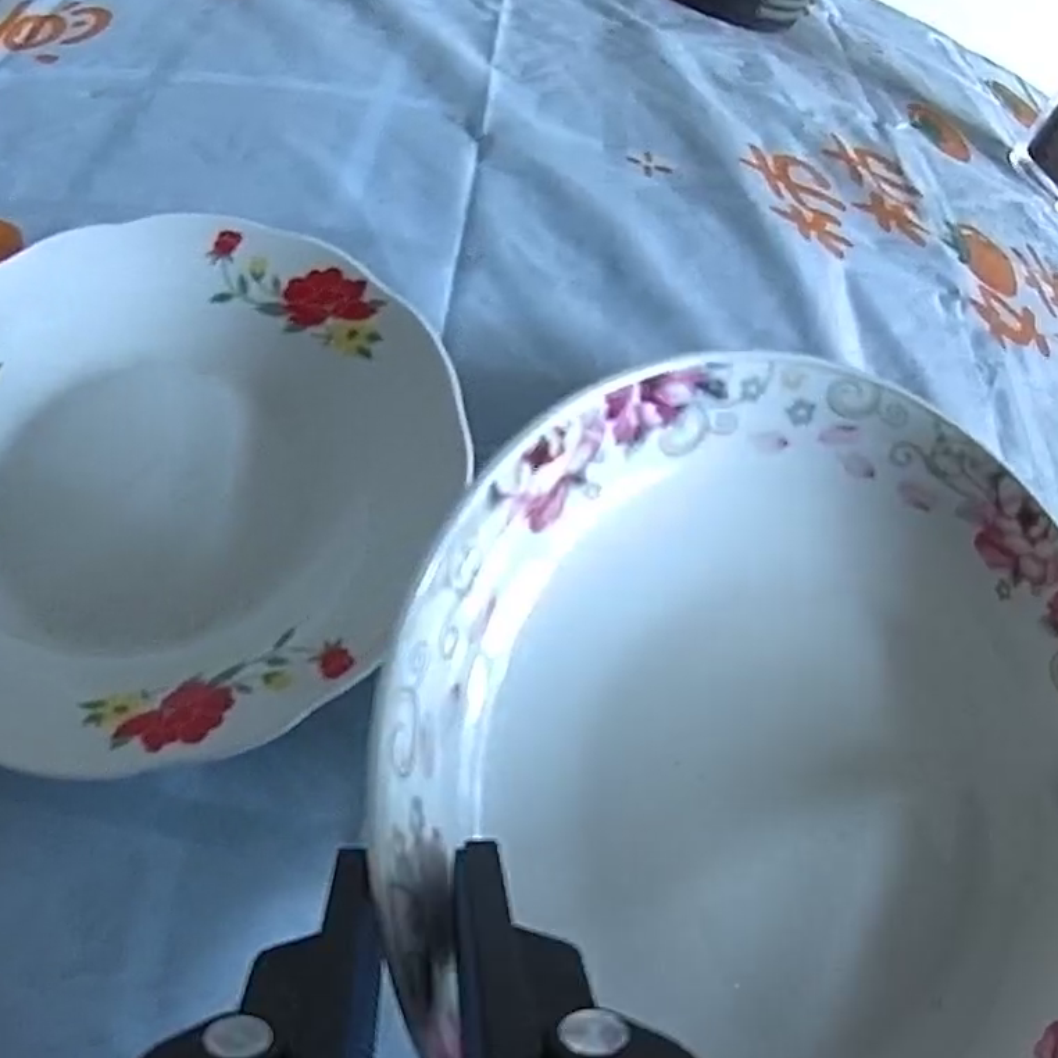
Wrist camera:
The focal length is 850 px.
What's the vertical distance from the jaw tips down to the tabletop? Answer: 7.8 cm
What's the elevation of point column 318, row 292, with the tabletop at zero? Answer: 2.4 cm
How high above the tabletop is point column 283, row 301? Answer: 2.0 cm
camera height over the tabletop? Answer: 21.1 cm
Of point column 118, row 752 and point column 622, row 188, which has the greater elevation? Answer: point column 118, row 752
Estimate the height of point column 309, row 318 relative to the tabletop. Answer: 2.0 cm
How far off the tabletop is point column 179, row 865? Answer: 0.0 cm
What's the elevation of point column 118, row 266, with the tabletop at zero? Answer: 2.3 cm
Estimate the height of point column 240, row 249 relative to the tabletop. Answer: 2.7 cm
